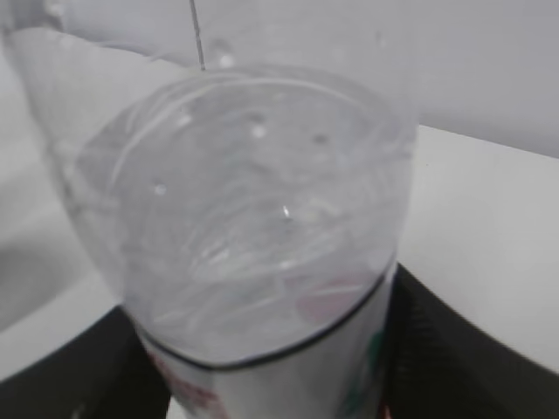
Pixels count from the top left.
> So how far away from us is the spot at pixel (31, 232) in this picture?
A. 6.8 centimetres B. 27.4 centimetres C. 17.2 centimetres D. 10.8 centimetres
B
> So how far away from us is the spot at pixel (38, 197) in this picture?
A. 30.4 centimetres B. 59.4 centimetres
A
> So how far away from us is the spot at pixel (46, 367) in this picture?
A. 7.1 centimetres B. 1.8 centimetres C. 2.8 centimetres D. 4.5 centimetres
A
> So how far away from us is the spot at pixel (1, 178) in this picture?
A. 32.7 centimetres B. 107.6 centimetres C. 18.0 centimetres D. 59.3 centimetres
A
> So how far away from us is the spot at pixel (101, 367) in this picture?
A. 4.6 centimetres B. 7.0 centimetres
B
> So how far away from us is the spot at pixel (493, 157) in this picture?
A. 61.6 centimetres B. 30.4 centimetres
B
